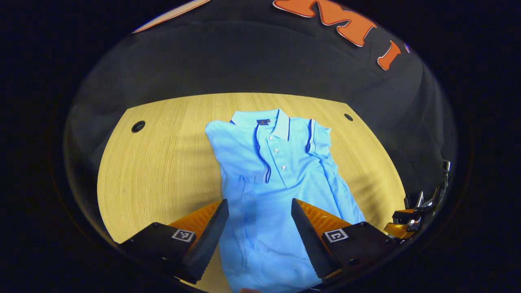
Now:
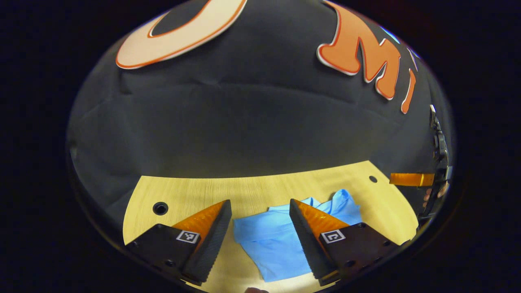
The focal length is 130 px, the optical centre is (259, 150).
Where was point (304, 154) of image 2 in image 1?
[270, 74]
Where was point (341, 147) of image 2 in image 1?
[309, 75]
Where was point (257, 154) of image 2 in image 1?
[226, 69]
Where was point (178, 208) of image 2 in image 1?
[153, 122]
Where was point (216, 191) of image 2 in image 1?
[190, 106]
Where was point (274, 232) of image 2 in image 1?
[235, 134]
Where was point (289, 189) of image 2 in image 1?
[257, 106]
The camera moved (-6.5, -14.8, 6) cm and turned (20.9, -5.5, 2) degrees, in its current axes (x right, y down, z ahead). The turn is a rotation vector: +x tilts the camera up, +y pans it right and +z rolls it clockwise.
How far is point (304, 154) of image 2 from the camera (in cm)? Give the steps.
Same point in image 1: (270, 74)
Lens distortion: too large to triangulate
Depth by eye ≈ 35.7 cm
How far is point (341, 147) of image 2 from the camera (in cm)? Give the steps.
Same point in image 1: (309, 75)
Lens distortion: too large to triangulate
Depth by eye ≈ 36.9 cm
